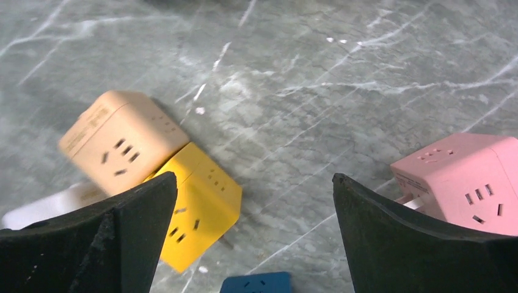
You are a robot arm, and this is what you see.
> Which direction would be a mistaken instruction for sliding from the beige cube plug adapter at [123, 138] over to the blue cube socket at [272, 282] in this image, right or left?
Left
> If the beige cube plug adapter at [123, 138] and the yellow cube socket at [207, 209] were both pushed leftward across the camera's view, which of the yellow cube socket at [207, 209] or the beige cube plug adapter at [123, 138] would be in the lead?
The beige cube plug adapter
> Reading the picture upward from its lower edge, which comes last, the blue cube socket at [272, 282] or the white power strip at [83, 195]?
The white power strip
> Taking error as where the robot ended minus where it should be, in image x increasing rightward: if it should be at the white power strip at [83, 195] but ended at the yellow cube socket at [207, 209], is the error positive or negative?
Positive
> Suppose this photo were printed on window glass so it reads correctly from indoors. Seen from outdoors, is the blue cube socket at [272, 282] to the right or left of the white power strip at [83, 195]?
Left
